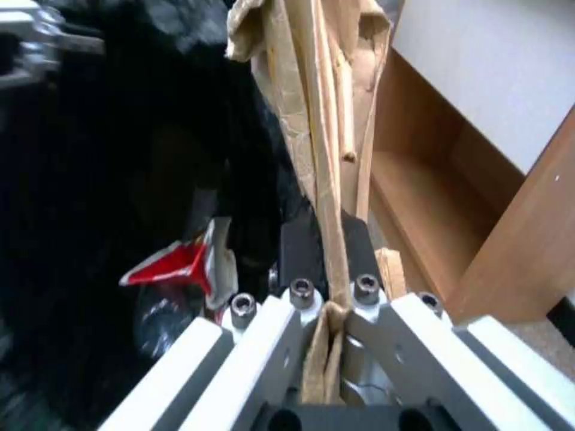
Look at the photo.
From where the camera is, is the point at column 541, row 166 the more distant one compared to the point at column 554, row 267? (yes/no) no
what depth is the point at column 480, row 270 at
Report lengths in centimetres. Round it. In camera coordinates, the point at column 480, row 270 has a depth of 48 centimeters.
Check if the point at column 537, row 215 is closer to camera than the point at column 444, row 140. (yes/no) yes
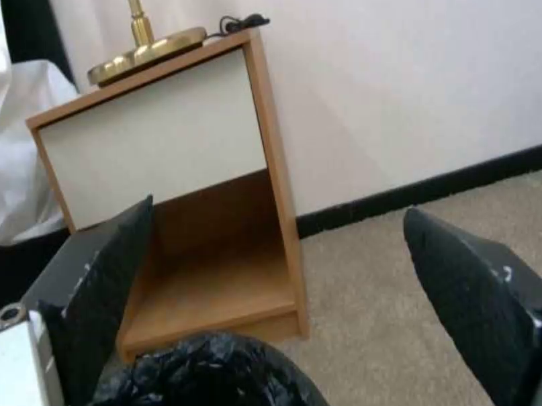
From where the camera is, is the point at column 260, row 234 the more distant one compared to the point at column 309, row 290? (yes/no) yes
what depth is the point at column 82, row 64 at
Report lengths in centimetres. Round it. In camera coordinates, the point at column 82, row 64 has a depth of 82 centimeters.
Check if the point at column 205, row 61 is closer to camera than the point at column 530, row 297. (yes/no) no
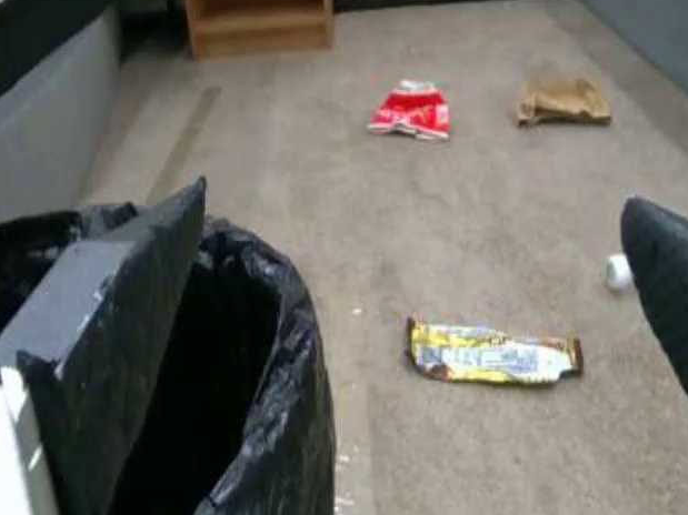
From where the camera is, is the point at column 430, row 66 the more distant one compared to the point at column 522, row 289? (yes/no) yes
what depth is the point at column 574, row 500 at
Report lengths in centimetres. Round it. In camera coordinates, the point at column 574, row 500 has a depth of 51 centimeters.
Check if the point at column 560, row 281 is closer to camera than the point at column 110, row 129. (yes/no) yes
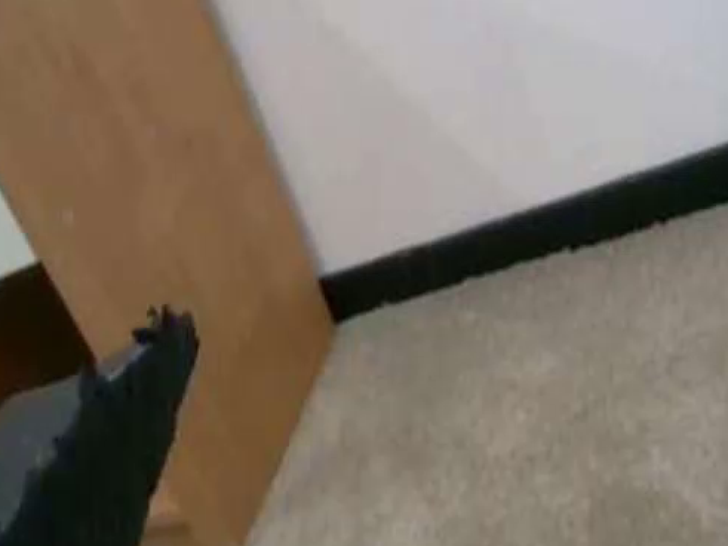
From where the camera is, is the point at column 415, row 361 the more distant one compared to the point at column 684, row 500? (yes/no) yes
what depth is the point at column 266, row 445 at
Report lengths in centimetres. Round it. In camera coordinates, the point at column 266, row 445 has a depth of 77 centimeters.
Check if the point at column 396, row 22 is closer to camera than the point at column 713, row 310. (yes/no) no
